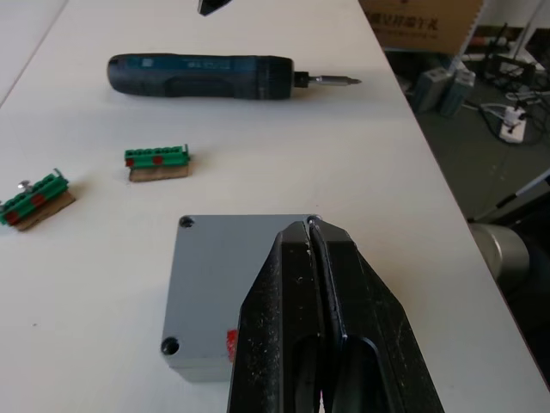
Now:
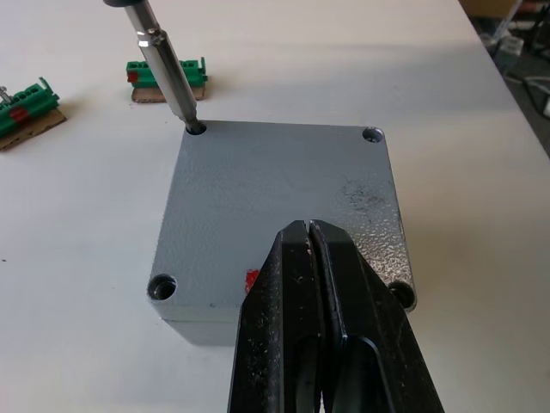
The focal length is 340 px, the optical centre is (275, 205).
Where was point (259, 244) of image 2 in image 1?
[233, 312]
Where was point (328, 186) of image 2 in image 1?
hidden
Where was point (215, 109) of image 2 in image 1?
[197, 185]
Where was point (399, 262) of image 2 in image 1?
hidden
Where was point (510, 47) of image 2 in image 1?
[464, 79]
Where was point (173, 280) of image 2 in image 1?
[177, 340]
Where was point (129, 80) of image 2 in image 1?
[126, 165]
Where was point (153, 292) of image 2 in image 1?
[164, 350]
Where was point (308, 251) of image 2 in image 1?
on the gripper
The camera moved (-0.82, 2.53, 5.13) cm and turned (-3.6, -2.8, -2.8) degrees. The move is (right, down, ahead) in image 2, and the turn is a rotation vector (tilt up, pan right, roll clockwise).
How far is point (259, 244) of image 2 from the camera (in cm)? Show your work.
In image 1: (233, 312)
Lens distortion: small
With the camera's turn undone = (233, 312) rotated by (3.6, 2.8, 2.8) degrees = (246, 287)
Shift in y = 287 - 244 = 43 px
Pixels from centre = 287 - 205 = 82 px
Depth = (focal length · move down - pixels from centre · move ahead) / shift = (340 · 2.53 - 82 · 5.13) / 43 = (860.2 - 420.66) / 43 = 439.54 / 43 = 10.2 cm
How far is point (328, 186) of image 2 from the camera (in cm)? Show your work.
In image 1: hidden, so can't triangulate
Depth by eye ≈ 11.6 cm
